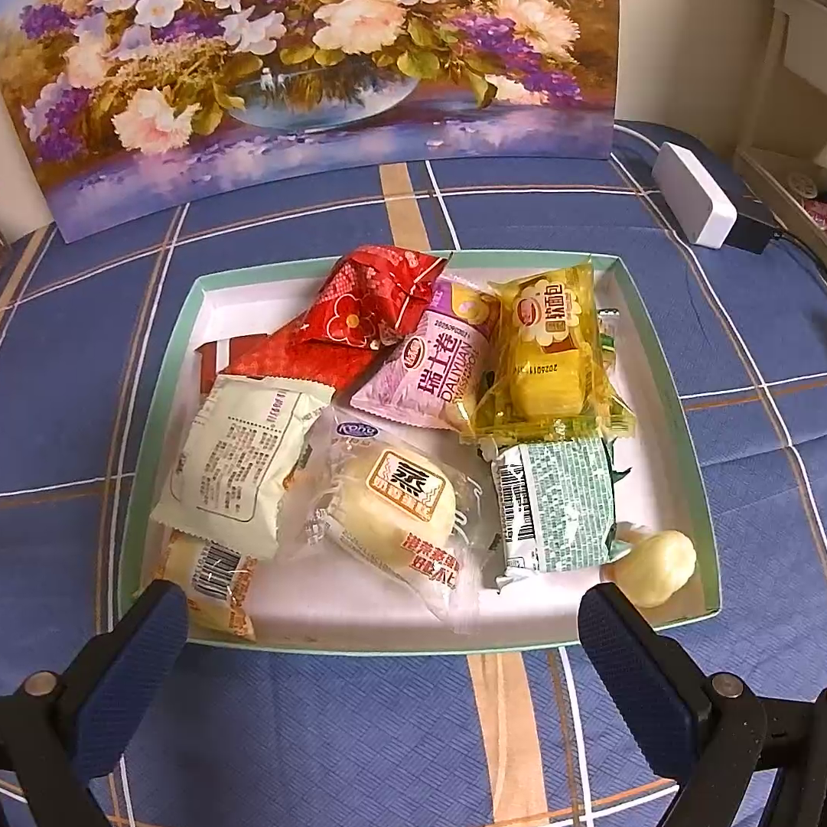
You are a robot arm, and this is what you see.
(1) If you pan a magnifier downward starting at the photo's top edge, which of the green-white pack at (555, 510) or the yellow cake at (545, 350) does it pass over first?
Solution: the yellow cake
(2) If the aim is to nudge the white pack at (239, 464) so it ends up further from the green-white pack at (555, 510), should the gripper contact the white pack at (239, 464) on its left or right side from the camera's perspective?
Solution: right
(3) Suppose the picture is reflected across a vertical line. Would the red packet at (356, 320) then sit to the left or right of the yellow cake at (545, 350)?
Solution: right
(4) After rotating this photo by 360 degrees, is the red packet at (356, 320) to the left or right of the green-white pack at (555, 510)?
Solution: left
